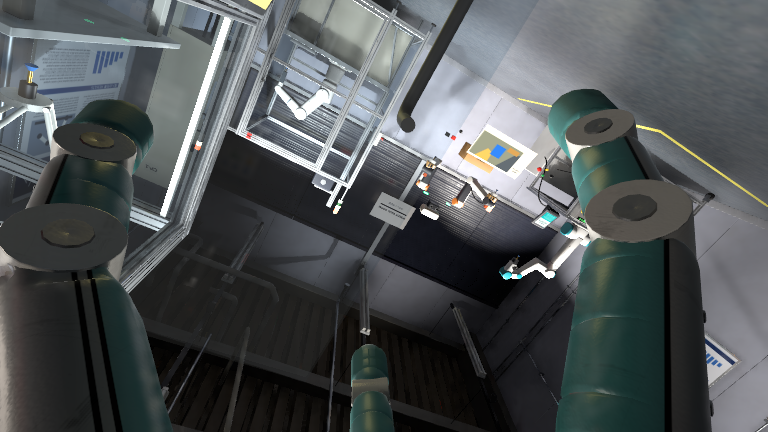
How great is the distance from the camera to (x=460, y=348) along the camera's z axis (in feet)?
19.87

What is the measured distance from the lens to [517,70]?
2.95m

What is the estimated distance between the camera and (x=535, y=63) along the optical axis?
2440mm

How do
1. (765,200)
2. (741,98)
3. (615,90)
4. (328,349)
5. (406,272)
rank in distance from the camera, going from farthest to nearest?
(406,272) → (328,349) → (765,200) → (615,90) → (741,98)

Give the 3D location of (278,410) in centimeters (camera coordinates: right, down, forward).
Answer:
(-113.4, 209.0, 374.6)

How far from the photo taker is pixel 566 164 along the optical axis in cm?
387.4

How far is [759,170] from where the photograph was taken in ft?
6.46

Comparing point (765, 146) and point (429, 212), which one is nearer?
point (765, 146)

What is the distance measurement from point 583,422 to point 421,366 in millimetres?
5997

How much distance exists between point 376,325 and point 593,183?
600.5cm

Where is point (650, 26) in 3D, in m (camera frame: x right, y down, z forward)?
(0.921, -0.655, 1.205)

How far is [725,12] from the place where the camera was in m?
0.94

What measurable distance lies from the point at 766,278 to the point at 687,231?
432.2 cm

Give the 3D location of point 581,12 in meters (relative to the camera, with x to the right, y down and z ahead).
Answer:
(0.783, -0.807, 1.382)

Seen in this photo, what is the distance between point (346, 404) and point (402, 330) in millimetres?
1873

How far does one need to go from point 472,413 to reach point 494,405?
17.20 inches

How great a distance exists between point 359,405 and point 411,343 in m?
6.16

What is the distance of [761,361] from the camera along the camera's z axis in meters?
2.76

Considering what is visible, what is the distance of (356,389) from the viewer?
6.04 inches

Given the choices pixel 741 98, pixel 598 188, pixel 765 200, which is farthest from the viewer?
pixel 765 200

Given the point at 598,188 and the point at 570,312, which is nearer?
the point at 598,188

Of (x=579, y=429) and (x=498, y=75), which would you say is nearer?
(x=579, y=429)

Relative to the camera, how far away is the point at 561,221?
532.2 centimetres
